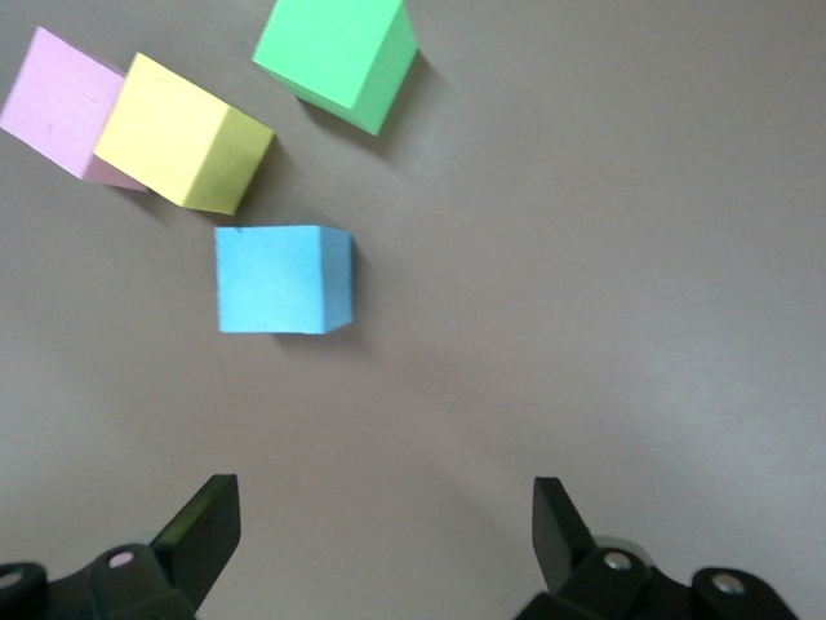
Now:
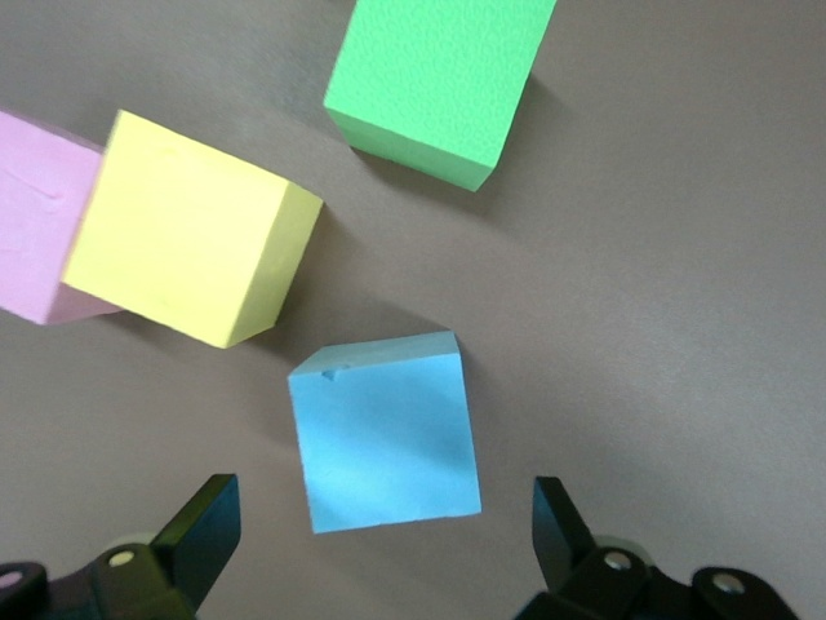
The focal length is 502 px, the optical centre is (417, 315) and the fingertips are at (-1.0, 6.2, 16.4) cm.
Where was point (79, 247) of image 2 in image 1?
[105, 133]
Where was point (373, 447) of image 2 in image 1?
[261, 280]
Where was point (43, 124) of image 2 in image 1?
[94, 57]
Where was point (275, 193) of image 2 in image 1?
[219, 112]
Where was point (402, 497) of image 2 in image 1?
[274, 314]
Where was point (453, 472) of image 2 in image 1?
[307, 301]
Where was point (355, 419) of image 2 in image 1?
[252, 260]
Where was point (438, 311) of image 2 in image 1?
[343, 218]
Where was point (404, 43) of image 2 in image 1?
[305, 25]
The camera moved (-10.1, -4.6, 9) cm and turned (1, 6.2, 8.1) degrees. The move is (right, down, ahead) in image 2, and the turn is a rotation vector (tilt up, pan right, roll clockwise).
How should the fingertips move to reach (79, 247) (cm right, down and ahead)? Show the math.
In image 1: (105, 133)
Lens distortion: small
Without the rotation = (105, 133) rotated by (-1, -6.2, -8.1) degrees = (2, 182)
Shift in x = 2 - 79 = -77 px
Pixels from centre = 2 - 417 = -415 px
Depth = (focal length * move right - pixels from centre * move ahead) / shift = (502 * (-10.1) - (-415) * 9) / (-77) = (-5070.2 - (-3735)) / (-77) = -1335.2 / (-77) = 17.3 cm
Right of the camera: about -11.8 cm
Down from the camera: about -2.4 cm
From the fingertips = (right, down, depth) - fingertips = (-11.8, -2.4, 17.3) - (-1.0, 6.2, 16.4) = (-10.8, -8.6, 0.9) cm
Between the fingers? no
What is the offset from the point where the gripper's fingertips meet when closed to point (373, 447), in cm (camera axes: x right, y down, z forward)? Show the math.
In image 1: (261, 280)
Lens distortion: small
Without the rotation = (261, 280) rotated by (-1, -6.2, -8.1) degrees = (196, 315)
Shift in x = 196 - 373 = -177 px
Pixels from centre = 196 - 417 = -221 px
Depth = (focal length * move right - pixels from centre * move ahead) / shift = (502 * (-10.1) - (-221) * 9) / (-177) = (-5070.2 - (-1989)) / (-177) = -3081.2 / (-177) = 17.4 cm
Right of the camera = (x - centre x) * depth / focal length = (373 - 417) * 17.4 / 502 = -1.5 cm
Down from the camera = (y - centre y) * depth / focal length = (447 - 315) * 17.4 / 502 = 4.6 cm
From the fingertips = (right, down, depth) - fingertips = (-1.5, 4.6, 17.4) - (-1.0, 6.2, 16.4) = (-0.5, -1.6, 1.0) cm
Between the fingers? maybe
